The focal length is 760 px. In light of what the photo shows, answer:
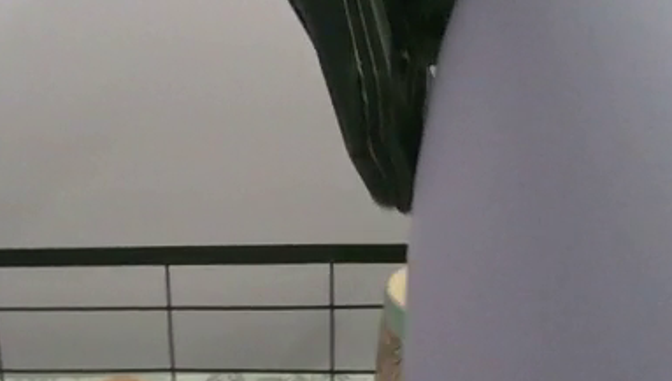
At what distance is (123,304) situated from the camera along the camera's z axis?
2.172 ft

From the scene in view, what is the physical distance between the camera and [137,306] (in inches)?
26.23

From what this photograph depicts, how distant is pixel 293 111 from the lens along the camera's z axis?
637 millimetres

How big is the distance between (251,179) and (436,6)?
0.49 m

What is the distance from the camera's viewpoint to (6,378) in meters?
0.63

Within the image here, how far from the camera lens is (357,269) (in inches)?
26.81

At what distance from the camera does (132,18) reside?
59.4 cm

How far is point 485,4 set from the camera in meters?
0.12

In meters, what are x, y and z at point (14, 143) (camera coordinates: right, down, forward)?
(-0.274, -0.041, 0.615)

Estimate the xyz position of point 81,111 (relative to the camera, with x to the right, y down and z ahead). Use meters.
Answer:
(-0.214, -0.066, 0.613)

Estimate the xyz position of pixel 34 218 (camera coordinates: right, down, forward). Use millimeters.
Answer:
(-267, 25, 639)

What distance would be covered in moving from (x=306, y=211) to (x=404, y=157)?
0.55 meters

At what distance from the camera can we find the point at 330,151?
65.3 centimetres

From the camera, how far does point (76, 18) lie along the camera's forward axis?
588 millimetres
